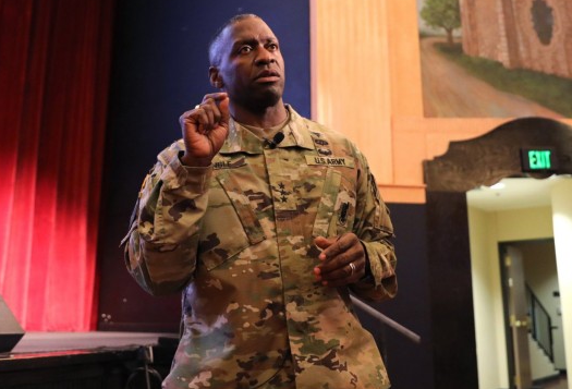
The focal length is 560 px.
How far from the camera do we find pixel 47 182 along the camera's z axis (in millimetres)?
4107

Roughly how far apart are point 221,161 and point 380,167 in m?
3.70

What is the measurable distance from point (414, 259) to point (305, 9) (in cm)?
237

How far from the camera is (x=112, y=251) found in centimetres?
438

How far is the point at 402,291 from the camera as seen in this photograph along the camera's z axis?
14.5ft

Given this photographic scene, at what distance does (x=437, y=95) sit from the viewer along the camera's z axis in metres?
5.15

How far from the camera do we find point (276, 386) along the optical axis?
2.97 ft

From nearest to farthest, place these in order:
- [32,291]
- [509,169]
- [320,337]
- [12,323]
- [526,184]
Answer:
[320,337] < [12,323] < [32,291] < [509,169] < [526,184]

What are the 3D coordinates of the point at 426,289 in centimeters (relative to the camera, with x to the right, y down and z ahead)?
(113, 76, 444)

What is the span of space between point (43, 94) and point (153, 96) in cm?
81

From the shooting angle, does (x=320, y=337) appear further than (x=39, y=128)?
No

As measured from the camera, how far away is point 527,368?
23.6ft

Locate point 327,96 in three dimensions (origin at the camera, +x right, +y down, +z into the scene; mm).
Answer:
(353, -832, 4764)

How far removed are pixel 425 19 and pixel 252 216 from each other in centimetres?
490

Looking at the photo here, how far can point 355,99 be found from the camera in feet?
15.7

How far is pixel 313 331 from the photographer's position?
94 centimetres

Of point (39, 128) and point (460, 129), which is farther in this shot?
point (460, 129)

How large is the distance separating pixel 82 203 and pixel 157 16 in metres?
1.70

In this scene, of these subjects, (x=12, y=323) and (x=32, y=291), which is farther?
(x=32, y=291)

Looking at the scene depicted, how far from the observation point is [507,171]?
15.5 feet

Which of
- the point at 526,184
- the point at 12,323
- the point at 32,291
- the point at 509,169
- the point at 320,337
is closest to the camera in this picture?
the point at 320,337

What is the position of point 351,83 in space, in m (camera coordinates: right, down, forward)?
(0.56, -0.96, 4.83)

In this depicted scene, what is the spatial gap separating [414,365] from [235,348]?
369 centimetres
